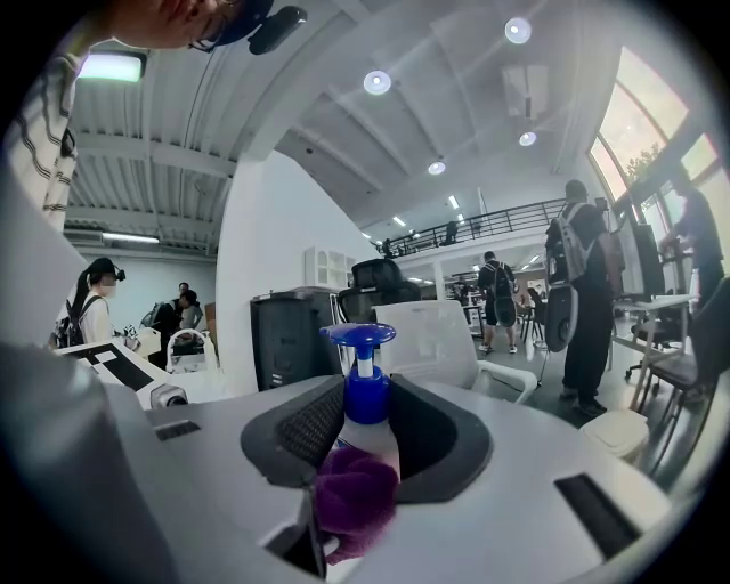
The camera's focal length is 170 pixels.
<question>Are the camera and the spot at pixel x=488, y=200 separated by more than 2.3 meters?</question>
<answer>Yes</answer>
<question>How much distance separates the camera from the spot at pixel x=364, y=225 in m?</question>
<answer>7.0</answer>
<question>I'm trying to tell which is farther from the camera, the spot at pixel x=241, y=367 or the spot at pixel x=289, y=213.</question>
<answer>spot at pixel x=289, y=213</answer>
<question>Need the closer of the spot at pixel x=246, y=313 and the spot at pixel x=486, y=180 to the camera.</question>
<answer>spot at pixel x=246, y=313</answer>
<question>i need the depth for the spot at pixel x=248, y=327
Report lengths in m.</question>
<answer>1.1</answer>
